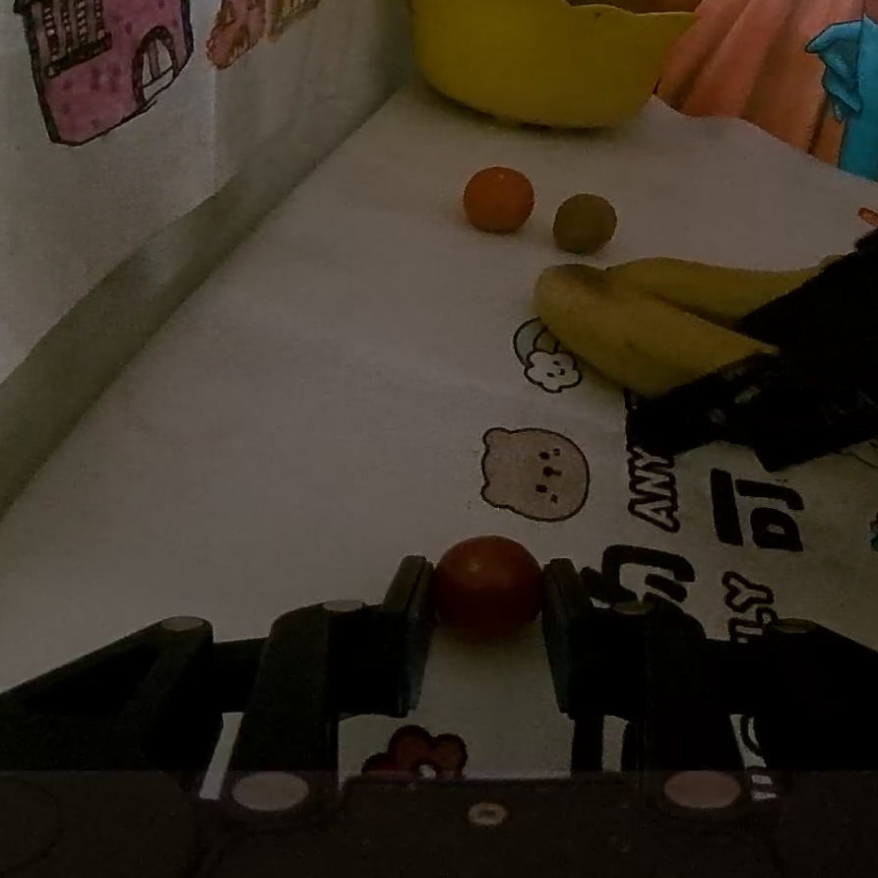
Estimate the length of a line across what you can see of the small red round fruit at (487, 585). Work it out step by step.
Real size ≈ 2.3 cm
Edge pixels: (487, 535), (487, 643)
Size in the image = 643 − 535 = 108 px
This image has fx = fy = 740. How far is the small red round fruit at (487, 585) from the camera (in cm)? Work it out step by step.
Depth = focal length × real size ÷ size in the image = 740 × 2.3 ÷ 108 = 15.8 cm
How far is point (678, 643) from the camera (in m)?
0.090
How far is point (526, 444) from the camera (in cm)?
22.2
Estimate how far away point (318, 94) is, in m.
0.355
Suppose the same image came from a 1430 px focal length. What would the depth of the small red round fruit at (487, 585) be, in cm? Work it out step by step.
Depth = focal length × real size ÷ size in the image = 1430 × 2.3 ÷ 108 = 30.5 cm
